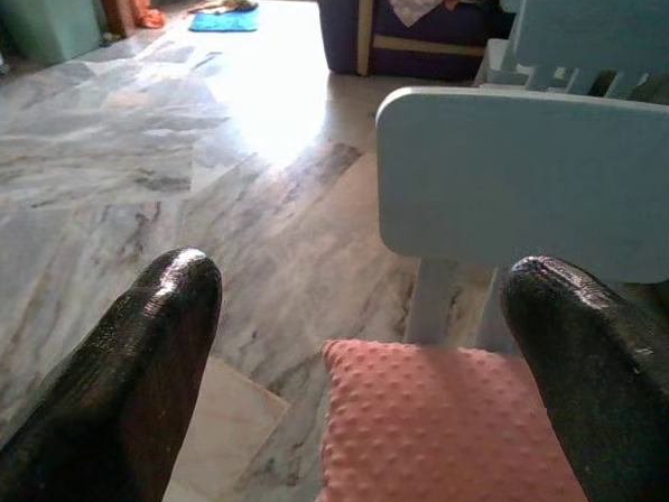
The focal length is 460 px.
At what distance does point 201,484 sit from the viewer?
31.07 inches

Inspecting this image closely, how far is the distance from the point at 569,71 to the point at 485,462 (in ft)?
2.89

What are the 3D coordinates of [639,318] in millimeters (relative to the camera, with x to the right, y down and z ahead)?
(48, 11, 70)

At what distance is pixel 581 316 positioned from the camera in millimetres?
76

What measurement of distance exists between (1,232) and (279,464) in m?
0.96

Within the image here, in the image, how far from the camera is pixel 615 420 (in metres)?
0.07

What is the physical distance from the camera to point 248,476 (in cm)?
79.8

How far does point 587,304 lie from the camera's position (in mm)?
76

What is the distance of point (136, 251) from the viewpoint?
1.15 m

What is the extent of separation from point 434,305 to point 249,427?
1.592 feet

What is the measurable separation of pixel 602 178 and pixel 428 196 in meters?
0.17

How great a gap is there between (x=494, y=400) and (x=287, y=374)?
1.714 ft

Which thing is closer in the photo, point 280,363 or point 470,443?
point 470,443

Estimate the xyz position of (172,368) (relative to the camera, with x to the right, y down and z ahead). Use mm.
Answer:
(-27, 20, 76)

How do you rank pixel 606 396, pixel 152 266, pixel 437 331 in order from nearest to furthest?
pixel 606 396 → pixel 152 266 → pixel 437 331

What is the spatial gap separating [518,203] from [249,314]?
0.70 m

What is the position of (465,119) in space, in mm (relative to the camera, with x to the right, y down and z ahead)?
(127, -128, 437)

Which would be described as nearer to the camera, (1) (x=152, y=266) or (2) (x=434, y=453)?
(1) (x=152, y=266)

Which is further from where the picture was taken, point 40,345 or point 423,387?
point 40,345

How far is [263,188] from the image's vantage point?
1347mm

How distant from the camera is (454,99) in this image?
43.0 centimetres

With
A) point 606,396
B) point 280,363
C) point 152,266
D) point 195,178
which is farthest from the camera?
point 195,178

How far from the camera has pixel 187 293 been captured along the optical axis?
8.4 centimetres
